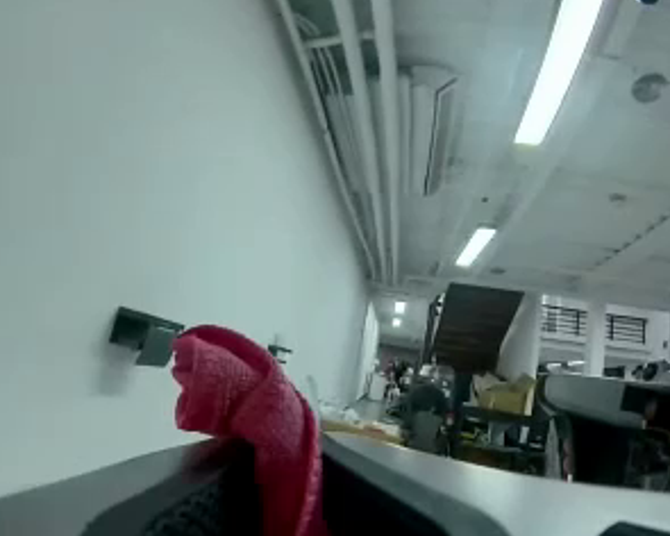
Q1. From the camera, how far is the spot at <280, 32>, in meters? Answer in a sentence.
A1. The spot at <280, 32> appears at a camera distance of 1.526 m.

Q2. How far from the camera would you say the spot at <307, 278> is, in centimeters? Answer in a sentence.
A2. Along the camera's viewing axis, the spot at <307, 278> is 212.4 cm out.

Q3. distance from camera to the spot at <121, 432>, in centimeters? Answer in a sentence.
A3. The distance between the lens and the spot at <121, 432> is 75.3 cm.

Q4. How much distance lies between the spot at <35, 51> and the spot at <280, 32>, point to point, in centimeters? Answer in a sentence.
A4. From the spot at <35, 51> to the spot at <280, 32> it is 136.1 cm.

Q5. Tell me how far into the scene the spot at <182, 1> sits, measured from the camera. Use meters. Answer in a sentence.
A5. The estimated depth of the spot at <182, 1> from the camera is 0.840 m.

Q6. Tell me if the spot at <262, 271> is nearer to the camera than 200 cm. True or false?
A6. True

